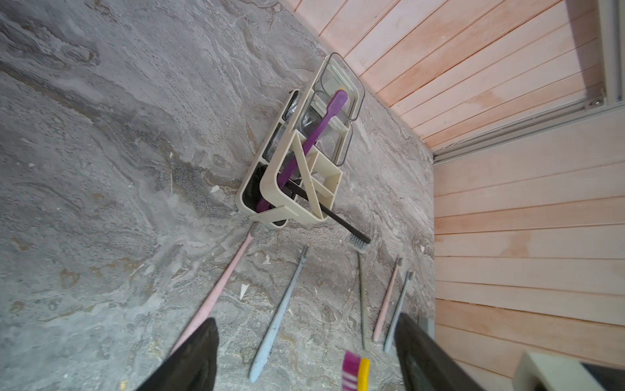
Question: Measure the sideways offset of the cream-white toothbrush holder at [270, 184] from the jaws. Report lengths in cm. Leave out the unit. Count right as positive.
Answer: -3.6

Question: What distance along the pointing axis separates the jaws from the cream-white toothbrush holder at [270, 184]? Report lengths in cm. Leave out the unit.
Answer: 14.0

